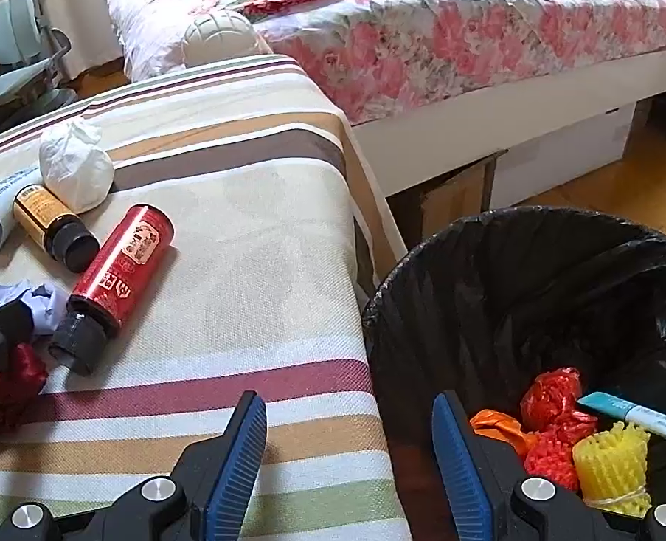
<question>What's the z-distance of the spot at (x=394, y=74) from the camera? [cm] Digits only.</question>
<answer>66.3</answer>
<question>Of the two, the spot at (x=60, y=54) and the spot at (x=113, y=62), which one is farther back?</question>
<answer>spot at (x=113, y=62)</answer>
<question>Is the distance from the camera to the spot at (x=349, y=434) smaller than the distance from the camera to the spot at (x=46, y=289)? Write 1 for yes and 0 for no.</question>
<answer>1</answer>
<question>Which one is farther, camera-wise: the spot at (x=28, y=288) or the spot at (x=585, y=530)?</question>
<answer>spot at (x=28, y=288)</answer>
